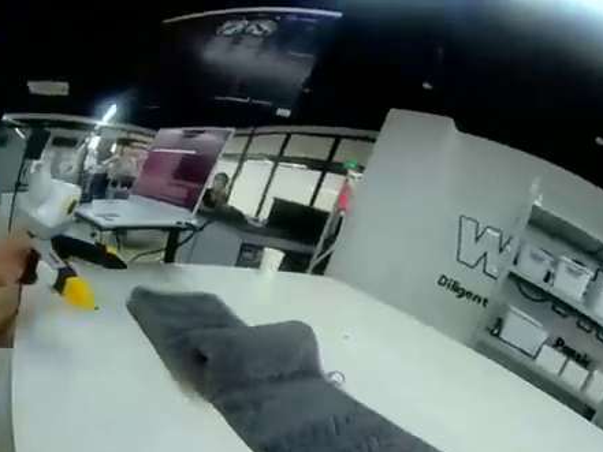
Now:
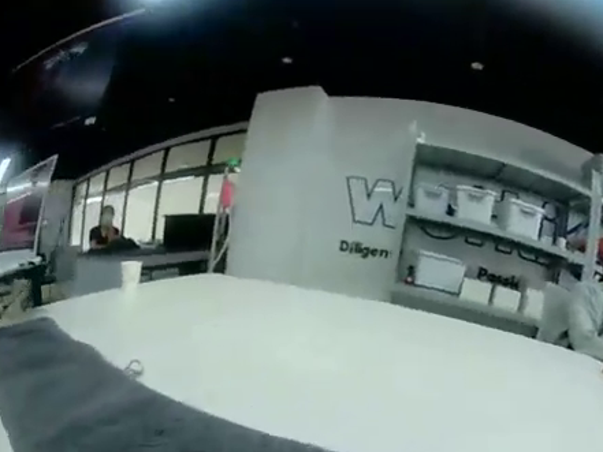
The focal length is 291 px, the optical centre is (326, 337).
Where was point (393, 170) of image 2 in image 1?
[504, 221]
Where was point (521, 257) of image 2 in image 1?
[598, 338]
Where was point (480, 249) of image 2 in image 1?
[564, 320]
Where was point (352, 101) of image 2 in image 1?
[479, 142]
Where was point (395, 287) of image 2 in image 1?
[482, 335]
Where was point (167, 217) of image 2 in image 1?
[276, 200]
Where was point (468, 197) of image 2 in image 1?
[567, 269]
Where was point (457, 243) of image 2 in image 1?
[544, 308]
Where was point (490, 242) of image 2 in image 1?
[574, 316]
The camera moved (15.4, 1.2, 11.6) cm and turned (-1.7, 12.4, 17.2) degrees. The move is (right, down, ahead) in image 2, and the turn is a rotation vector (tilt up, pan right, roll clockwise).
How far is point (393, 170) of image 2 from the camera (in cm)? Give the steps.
In image 1: (504, 221)
Lens distortion: too large to triangulate
Estimated depth ≈ 223.8 cm
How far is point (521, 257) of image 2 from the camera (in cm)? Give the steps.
In image 1: (598, 338)
Lens distortion: too large to triangulate
Estimated depth ≈ 208.3 cm
